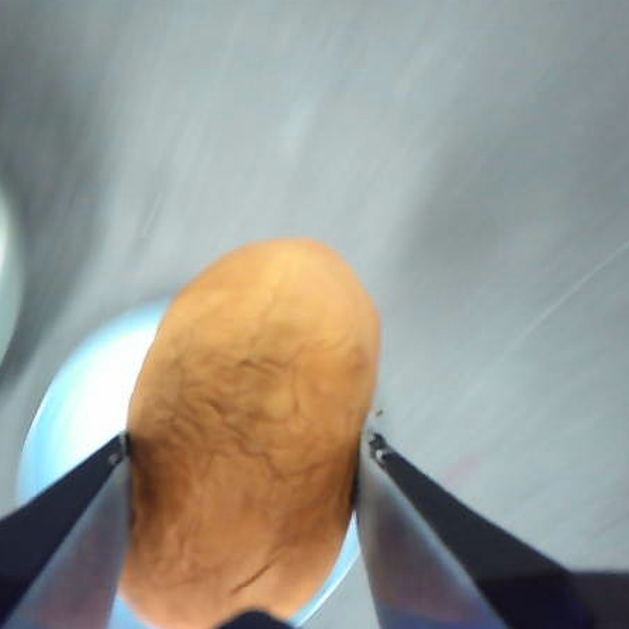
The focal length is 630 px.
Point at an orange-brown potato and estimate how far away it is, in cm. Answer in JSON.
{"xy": [251, 404], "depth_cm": 11.3}
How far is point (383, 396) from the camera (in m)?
0.380
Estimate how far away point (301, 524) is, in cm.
11.5
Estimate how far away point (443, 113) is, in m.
0.390
